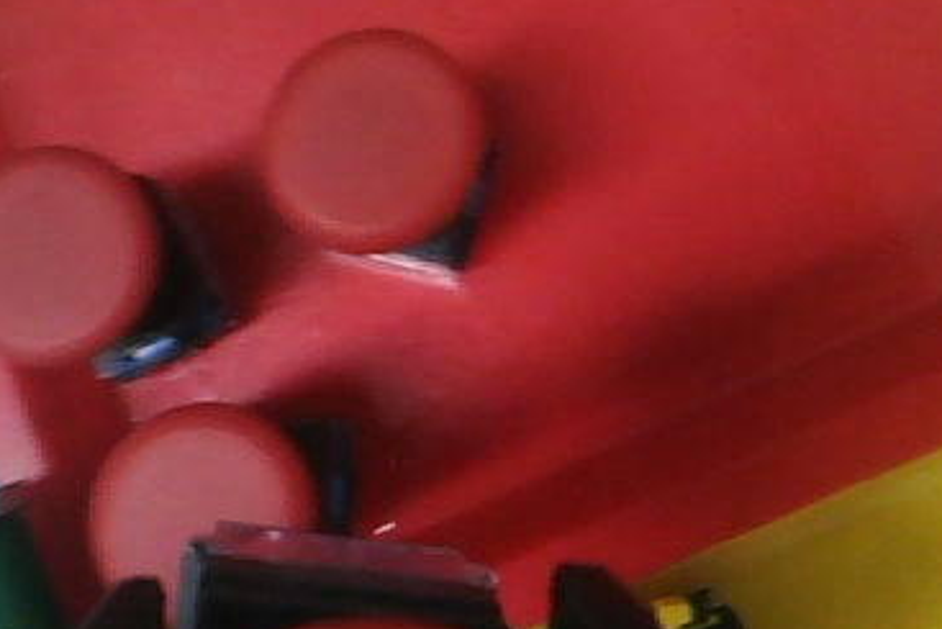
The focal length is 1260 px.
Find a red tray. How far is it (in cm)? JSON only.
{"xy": [814, 16], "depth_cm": 28.1}
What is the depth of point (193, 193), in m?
0.294
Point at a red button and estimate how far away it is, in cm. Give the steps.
Pixel: (376, 132)
Endpoints: (323, 243), (424, 41)
Apparent size = sqrt((424 - 323)**2 + (243 - 41)**2) = 226 px
True size ~ 3.9 cm
Distance from the camera = focal length * true size / apparent size = 1260 * 3.9 / 226 = 21.7 cm
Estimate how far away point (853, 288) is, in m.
0.276
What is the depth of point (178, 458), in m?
0.212
